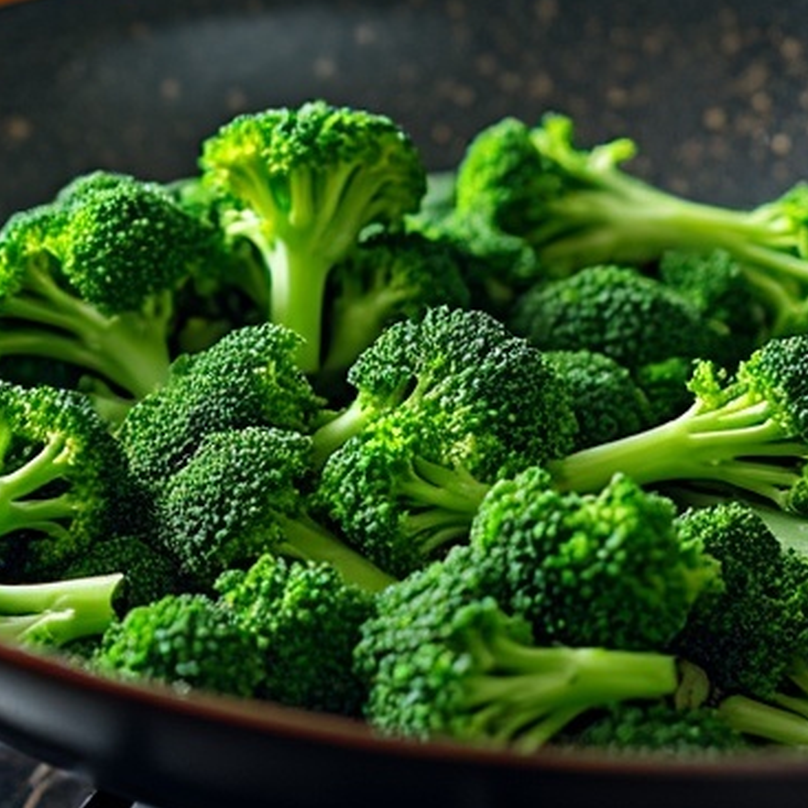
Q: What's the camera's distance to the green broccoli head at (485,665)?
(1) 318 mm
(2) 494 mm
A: 2
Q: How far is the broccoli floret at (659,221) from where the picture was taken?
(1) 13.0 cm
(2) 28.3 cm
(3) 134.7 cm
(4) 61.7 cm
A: 4
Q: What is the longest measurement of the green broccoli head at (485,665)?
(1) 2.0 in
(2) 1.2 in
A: 1
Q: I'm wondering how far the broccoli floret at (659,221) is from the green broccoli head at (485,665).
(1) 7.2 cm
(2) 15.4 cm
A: 2
